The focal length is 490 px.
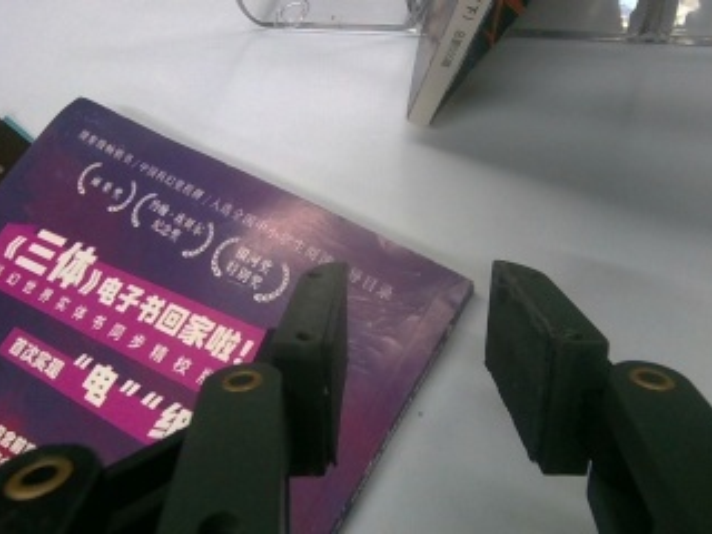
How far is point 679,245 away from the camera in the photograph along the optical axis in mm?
123

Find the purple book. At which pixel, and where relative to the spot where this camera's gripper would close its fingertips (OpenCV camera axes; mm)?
(221, 294), offset (-55, 2, 39)

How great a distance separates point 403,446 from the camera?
0.12m

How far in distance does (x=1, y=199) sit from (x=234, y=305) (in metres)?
0.12

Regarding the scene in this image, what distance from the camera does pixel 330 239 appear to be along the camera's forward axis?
14.5cm

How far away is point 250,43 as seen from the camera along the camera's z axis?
21.3 centimetres

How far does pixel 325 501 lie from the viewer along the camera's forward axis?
11.9cm

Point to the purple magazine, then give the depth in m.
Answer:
(183, 323), 0.151 m

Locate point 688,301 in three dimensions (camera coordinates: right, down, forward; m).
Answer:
(0.083, 0.009, 0.117)

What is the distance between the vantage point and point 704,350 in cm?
11.1

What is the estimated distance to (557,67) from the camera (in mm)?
158

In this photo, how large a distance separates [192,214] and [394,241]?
2.76 inches

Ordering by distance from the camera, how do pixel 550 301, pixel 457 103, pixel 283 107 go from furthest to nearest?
pixel 283 107, pixel 457 103, pixel 550 301

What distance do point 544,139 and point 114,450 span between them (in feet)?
0.52

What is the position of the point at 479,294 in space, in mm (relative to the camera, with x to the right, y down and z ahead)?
(35, 8, 134)

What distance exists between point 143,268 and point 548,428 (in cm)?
13.8

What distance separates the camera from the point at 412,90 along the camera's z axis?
162 mm

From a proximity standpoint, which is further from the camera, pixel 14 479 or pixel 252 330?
pixel 252 330

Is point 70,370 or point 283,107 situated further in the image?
point 283,107
